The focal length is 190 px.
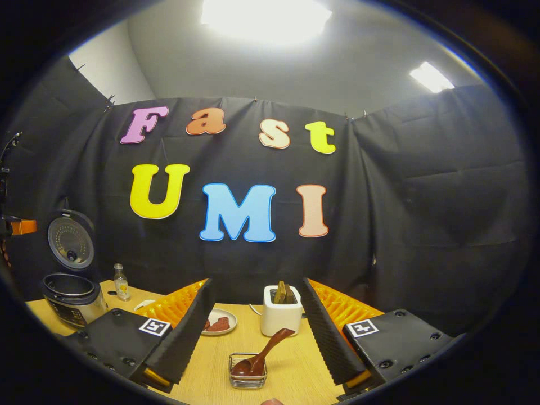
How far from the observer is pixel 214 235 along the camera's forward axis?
2.718 feet

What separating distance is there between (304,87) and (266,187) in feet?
6.662

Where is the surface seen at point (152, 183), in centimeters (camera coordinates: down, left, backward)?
(-12.2, 62.5, -80.2)

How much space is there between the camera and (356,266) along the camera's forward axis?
886 mm

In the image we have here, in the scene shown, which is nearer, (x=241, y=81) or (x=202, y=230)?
(x=202, y=230)

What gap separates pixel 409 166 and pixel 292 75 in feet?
6.443

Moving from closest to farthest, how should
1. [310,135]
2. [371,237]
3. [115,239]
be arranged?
[115,239]
[371,237]
[310,135]

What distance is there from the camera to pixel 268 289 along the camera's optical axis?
591mm

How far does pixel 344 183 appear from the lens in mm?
1012

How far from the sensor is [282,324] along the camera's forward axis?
442mm

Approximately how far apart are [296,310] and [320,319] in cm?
46.9

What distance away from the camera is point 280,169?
3.179ft

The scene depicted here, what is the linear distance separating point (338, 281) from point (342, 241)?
265 mm

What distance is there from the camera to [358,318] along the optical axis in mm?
78

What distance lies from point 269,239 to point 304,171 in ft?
1.537

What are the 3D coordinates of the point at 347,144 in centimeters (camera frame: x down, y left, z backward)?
(-45.3, -54.3, -110.1)

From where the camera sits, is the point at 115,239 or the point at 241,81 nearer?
the point at 115,239

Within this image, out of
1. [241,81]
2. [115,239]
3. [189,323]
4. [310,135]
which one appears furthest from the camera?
[241,81]

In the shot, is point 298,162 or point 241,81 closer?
point 298,162

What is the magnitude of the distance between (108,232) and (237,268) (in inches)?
30.49

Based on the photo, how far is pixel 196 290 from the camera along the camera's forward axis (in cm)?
11.6

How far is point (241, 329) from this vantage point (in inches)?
19.42

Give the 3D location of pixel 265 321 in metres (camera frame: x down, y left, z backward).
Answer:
(0.435, 0.009, -0.458)
